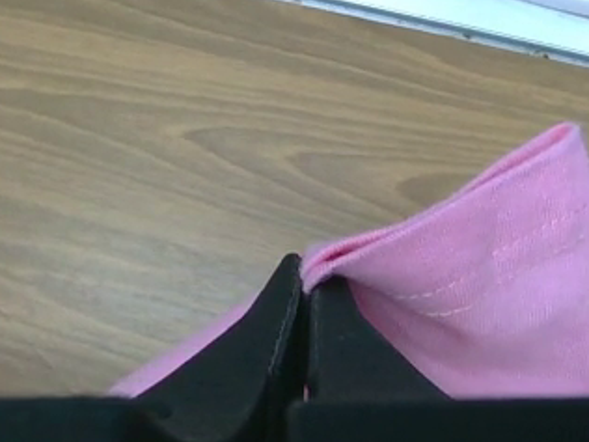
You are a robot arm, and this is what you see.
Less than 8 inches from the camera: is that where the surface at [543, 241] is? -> Yes
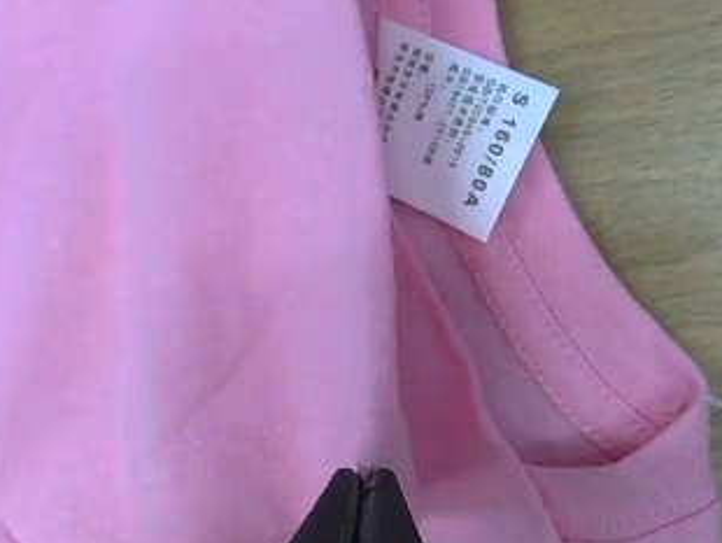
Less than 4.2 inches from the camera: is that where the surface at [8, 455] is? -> No
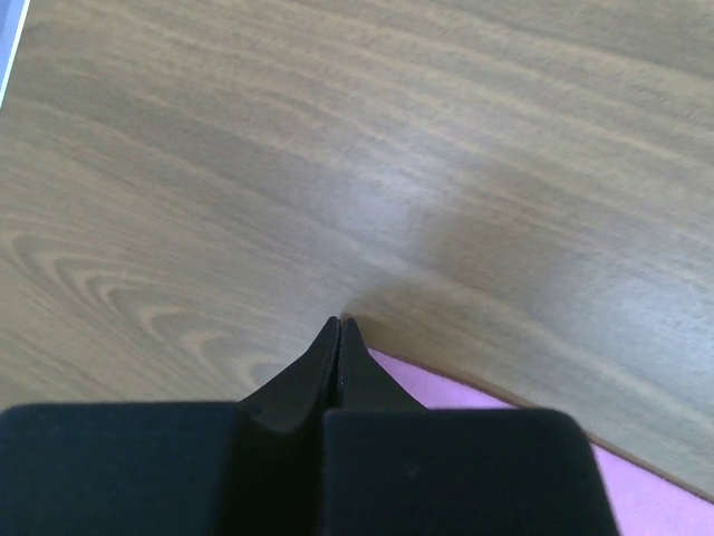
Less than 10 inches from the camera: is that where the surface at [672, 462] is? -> Yes
